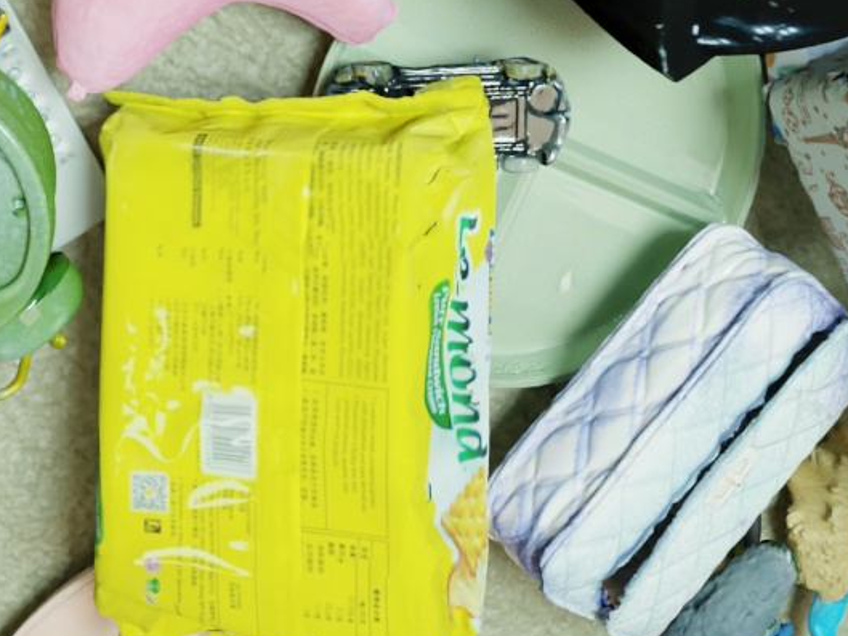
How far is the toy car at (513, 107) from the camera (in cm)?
61.8
